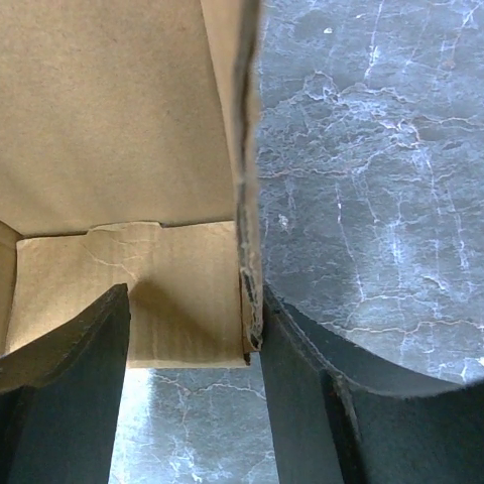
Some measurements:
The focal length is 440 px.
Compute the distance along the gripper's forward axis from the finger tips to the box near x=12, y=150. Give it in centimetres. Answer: 0.7 cm
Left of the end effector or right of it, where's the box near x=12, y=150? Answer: left
